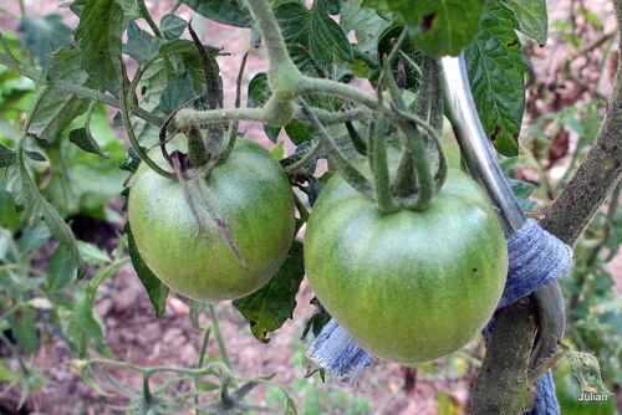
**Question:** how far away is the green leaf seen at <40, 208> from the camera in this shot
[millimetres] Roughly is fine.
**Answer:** 507 mm

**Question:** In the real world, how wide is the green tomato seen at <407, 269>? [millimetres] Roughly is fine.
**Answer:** 66 mm

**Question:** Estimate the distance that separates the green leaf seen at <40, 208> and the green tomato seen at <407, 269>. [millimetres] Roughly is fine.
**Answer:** 194 mm

